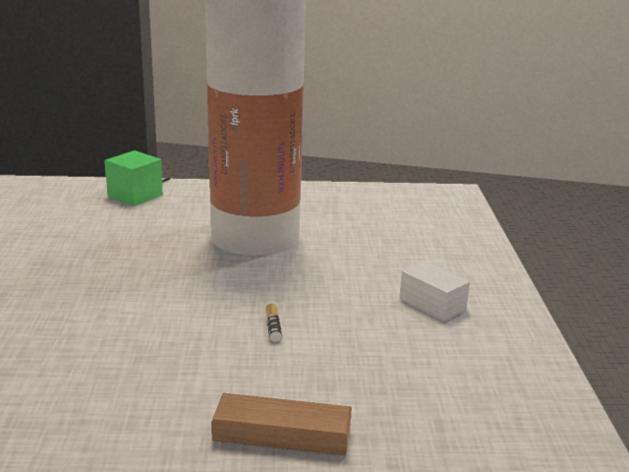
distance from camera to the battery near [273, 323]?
About 65.7 centimetres from the camera.
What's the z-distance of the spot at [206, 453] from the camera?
I'd estimate 52.9 centimetres.
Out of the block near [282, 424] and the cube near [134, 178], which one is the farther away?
The cube is further away.
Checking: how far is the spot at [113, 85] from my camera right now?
Approximately 248.5 centimetres.
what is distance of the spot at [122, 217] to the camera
Estimated at 85.8 centimetres.
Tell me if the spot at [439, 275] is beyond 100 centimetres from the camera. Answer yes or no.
no
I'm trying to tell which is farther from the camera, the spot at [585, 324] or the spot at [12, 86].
The spot at [12, 86].
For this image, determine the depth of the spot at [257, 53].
Close to 70.8 centimetres.
